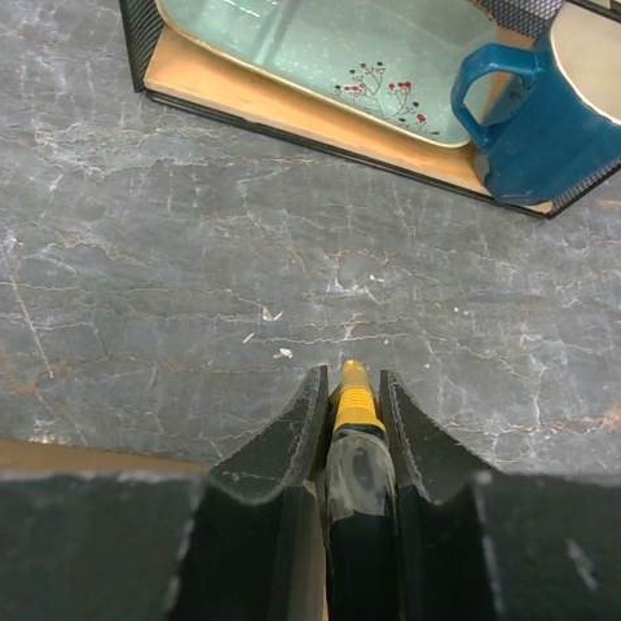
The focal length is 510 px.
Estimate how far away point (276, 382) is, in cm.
29.3
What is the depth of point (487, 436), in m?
0.320
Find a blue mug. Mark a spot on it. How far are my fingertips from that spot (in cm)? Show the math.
Where the fingertips would meet: pixel (355, 382), depth: about 14.9 cm
Blue mug: pixel (595, 87), depth: about 24.8 cm
Forward = object depth - fingertip depth = 24.8 - 14.9 = 9.9 cm
Right of the fingertips: about 11.7 cm
Down from the fingertips: about -13.1 cm
Straight-line distance = sqrt(forward^2 + right^2 + down^2) = sqrt(9.9^2 + 11.7^2 + (-13.1)^2) = 20.2 cm
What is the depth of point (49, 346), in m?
0.265
